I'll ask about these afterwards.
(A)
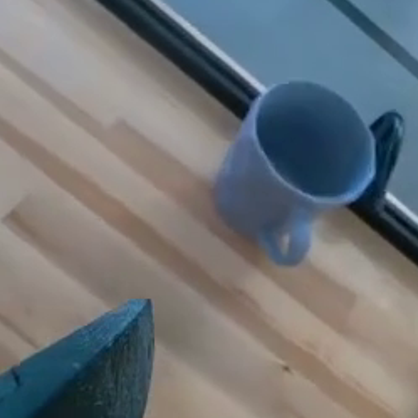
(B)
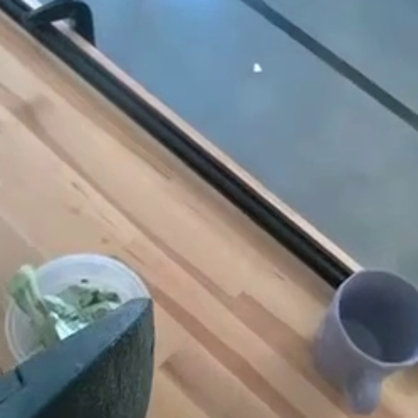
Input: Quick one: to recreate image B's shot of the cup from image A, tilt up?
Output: yes
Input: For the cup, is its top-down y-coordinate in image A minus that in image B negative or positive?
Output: negative
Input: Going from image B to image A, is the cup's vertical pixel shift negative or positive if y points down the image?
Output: negative
